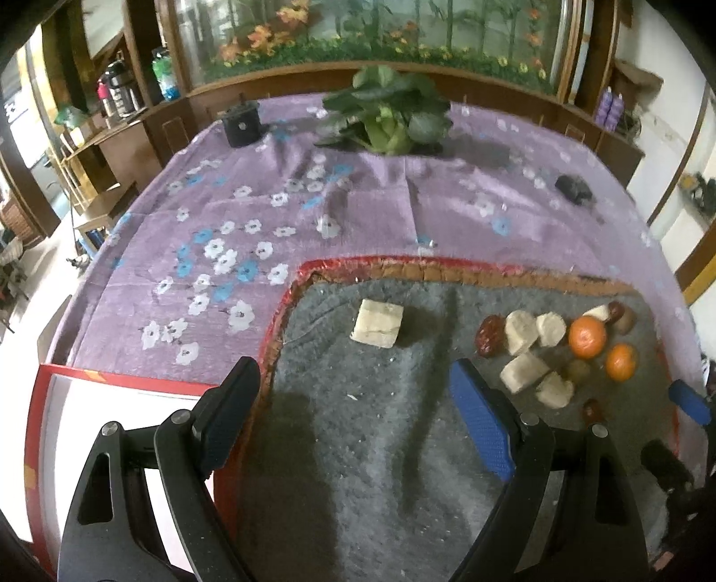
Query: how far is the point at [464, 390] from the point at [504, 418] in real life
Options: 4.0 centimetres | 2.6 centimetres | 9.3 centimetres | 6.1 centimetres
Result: 2.6 centimetres
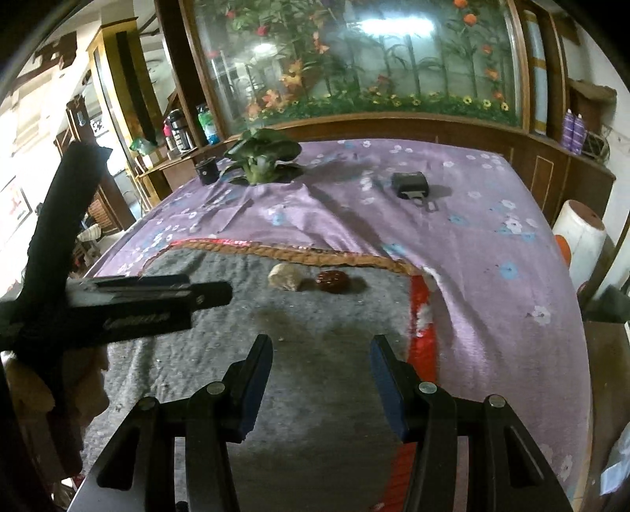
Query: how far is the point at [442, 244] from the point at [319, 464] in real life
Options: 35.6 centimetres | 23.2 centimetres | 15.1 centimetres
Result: 23.2 centimetres
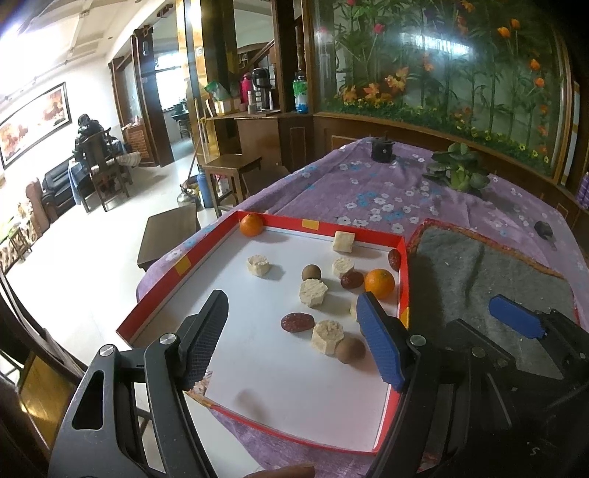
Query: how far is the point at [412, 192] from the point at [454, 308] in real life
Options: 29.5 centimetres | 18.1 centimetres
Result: 29.5 centimetres
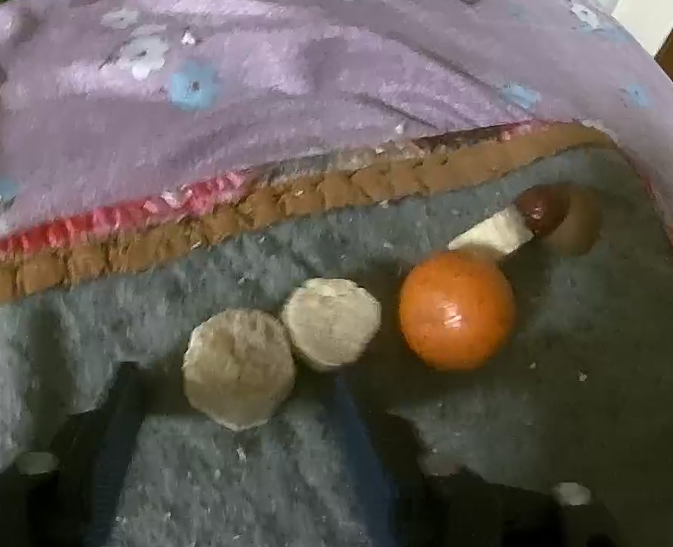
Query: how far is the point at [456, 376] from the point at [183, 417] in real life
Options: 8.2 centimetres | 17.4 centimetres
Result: 8.2 centimetres
